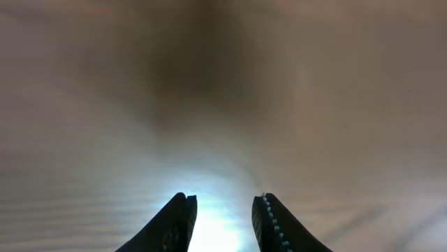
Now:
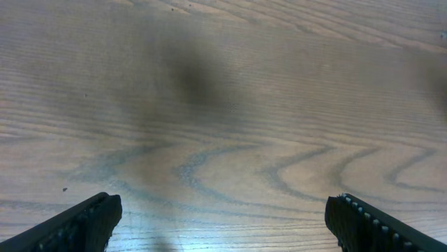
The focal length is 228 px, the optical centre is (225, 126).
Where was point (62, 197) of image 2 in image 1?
out of view
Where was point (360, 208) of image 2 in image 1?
on the gripper
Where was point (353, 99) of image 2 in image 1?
[347, 132]
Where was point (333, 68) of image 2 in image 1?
[315, 81]
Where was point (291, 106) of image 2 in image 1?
[233, 168]
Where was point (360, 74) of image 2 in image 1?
[366, 82]
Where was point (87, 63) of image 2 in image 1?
out of view
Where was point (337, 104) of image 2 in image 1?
[318, 148]
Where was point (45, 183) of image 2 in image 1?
out of view
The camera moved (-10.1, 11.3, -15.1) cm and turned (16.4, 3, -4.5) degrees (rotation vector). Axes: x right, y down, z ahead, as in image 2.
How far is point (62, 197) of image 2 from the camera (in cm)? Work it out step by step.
In image 1: out of view, so can't triangulate
Depth ≈ 23.5 cm
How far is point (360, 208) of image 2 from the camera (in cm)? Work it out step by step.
In image 1: it moves with the camera, so can't triangulate
Depth ≈ 8.0 cm
